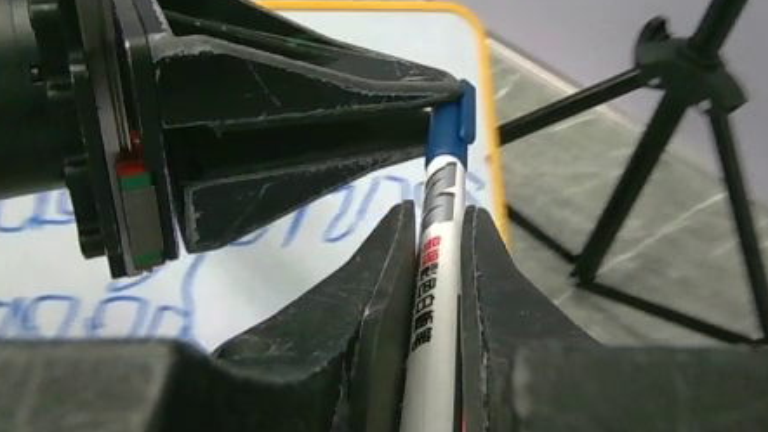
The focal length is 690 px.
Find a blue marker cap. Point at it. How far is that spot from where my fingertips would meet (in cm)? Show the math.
Where the fingertips would meet: at (438, 226), depth ≈ 14.9 cm
Blue marker cap: at (452, 118), depth ≈ 18.7 cm
Forward = object depth − fingertip depth = 18.7 − 14.9 = 3.8 cm
Right of the fingertips ≈ 0.2 cm
Down from the fingertips ≈ -2.5 cm
Distance = √(forward² + right² + down²) = √(3.8² + 0.2² + (-2.5)²) = 4.6 cm
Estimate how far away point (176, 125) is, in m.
0.157
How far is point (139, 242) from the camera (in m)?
0.167
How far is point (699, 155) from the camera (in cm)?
69.7
